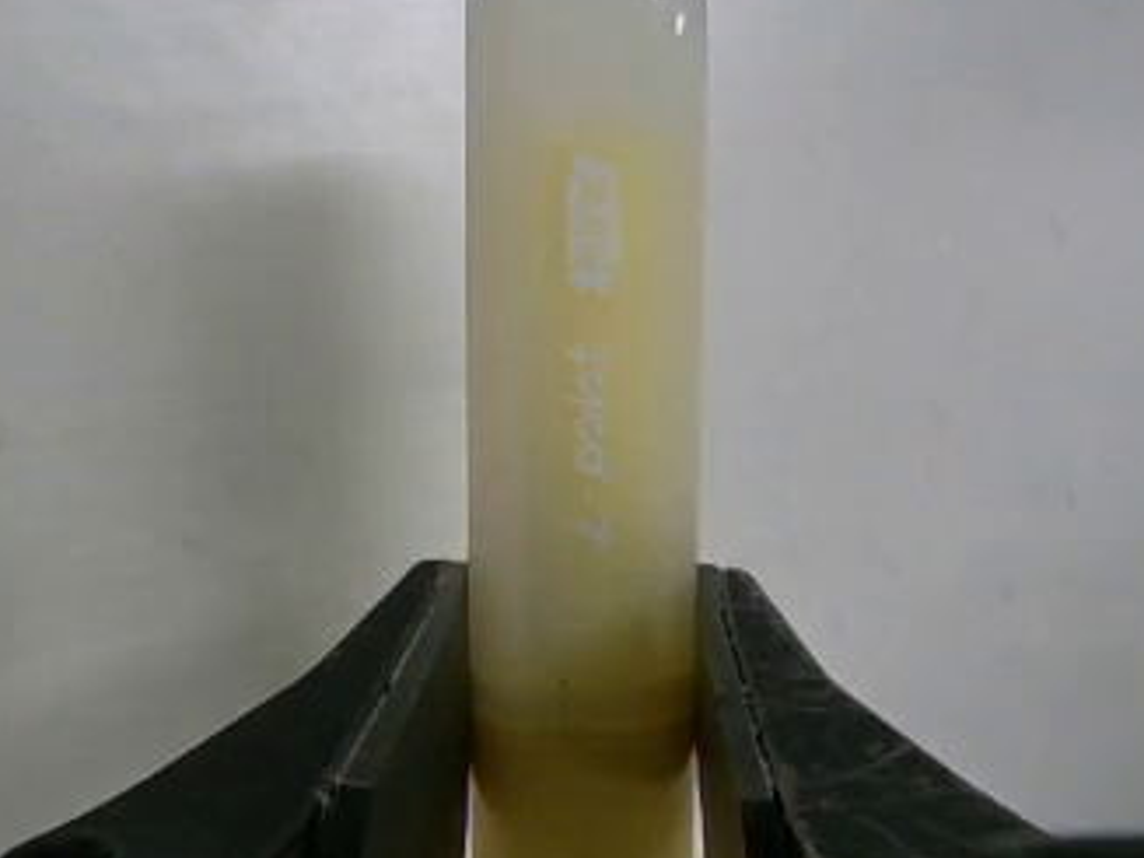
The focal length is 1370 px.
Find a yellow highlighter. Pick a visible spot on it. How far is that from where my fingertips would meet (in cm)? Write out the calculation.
Where the fingertips would meet: at (586, 596), depth: about 14.9 cm
Yellow highlighter: at (585, 26), depth: about 13.1 cm
Forward = object depth - fingertip depth = 13.1 - 14.9 = -1.8 cm
Right of the fingertips: about 0.1 cm
Down from the fingertips: about -5.6 cm
Distance = sqrt(forward^2 + right^2 + down^2) = sqrt((-1.8)^2 + 0.1^2 + (-5.6)^2) = 5.9 cm
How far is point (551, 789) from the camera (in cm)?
13.5
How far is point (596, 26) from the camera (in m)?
0.131
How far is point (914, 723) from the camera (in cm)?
23.7
